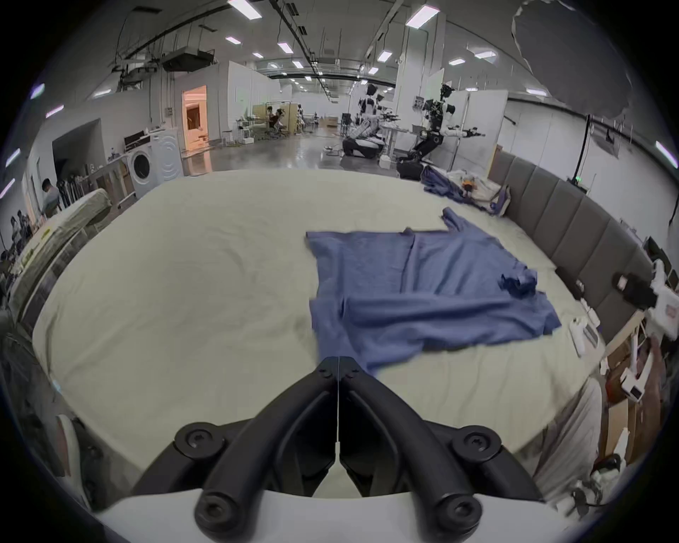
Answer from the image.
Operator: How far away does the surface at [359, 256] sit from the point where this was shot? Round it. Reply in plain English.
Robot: The distance between the lens and the surface at [359, 256] is 41 centimeters.
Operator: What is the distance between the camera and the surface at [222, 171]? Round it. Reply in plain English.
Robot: Relative to the camera, the surface at [222, 171] sits at a depth of 89 centimeters.
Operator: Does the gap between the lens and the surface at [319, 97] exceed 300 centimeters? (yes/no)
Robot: yes
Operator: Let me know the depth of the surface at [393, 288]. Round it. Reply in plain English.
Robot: The surface at [393, 288] is at a depth of 35 centimeters.
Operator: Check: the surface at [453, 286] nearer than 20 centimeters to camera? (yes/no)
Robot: no
